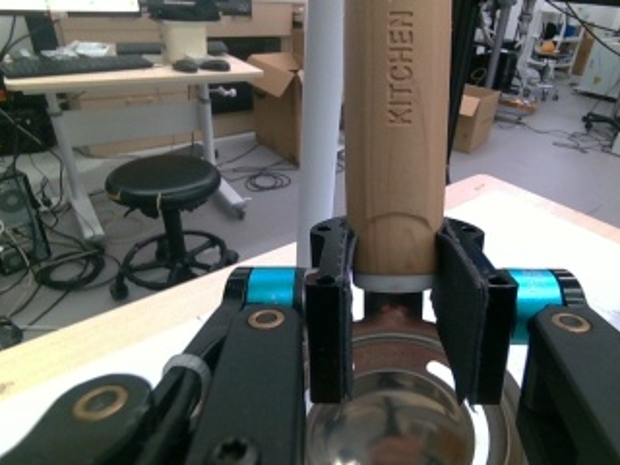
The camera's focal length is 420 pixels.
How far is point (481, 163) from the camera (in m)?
2.722
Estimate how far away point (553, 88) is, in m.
4.646
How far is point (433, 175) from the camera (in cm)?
9.8
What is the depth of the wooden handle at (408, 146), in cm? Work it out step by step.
Real size ≈ 2.3 cm
Endpoints: (345, 146), (446, 146)
Apparent size = 446 - 345 = 101 px
Distance = focal length · real size / apparent size = 420 · 2.3 / 101 = 9.6 cm
